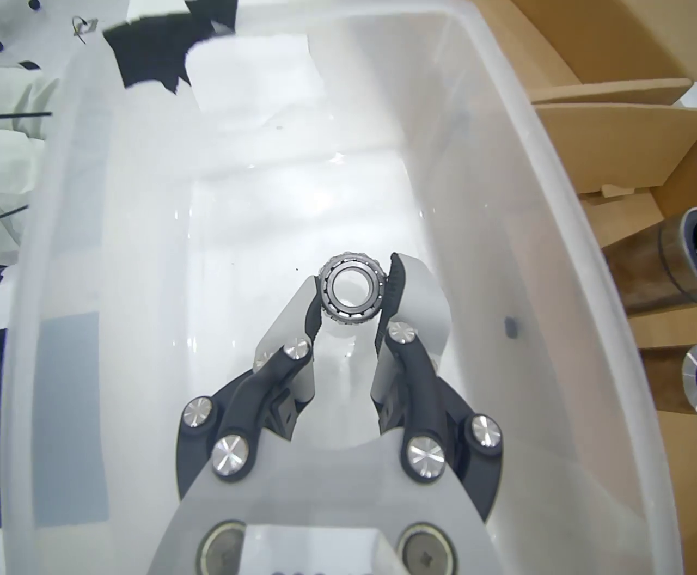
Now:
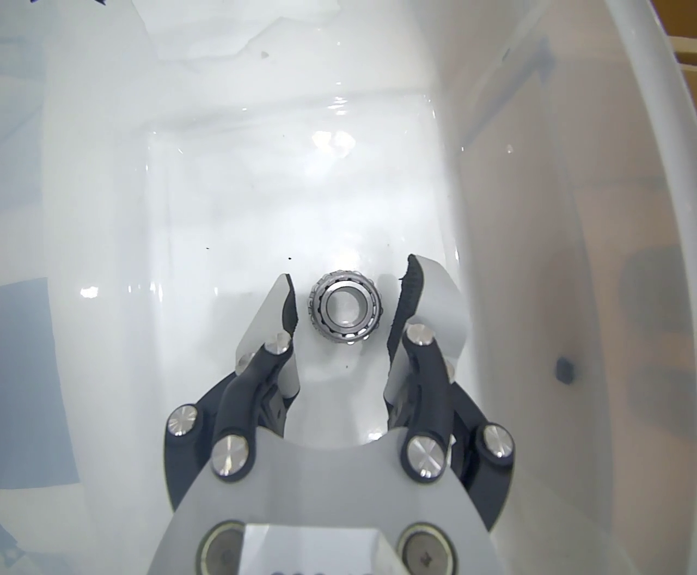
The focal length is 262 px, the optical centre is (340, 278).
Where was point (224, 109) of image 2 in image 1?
[249, 165]
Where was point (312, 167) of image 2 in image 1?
[314, 203]
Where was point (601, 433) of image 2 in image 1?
[541, 367]
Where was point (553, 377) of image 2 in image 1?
[503, 334]
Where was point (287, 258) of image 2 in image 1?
[295, 269]
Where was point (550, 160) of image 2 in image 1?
[475, 180]
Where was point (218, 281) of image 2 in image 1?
[240, 290]
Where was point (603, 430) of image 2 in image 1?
[542, 364]
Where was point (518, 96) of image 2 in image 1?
[452, 143]
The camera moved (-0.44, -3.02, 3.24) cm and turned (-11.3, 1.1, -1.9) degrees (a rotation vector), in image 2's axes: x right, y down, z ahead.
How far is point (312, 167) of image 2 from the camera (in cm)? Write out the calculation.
Same point in image 1: (314, 203)
Lens distortion: small
Corrected for the turn = (314, 203) rotated by (11.3, -1.1, 1.9) degrees = (310, 142)
Parallax in y = 142 - 167 = -25 px
Pixels from centre = 142 - 278 = -136 px
Depth = (focal length * move down - pixels from centre * move ahead) / parallax = (262 * (-3.02) - (-136) * 3.24) / (-25) = (-791.24 - (-440.64)) / (-25) = -350.6 / (-25) = 14.0 cm
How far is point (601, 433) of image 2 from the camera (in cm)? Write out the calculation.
Same point in image 1: (541, 367)
Lens distortion: too large to triangulate
Depth by eye: about 7.2 cm
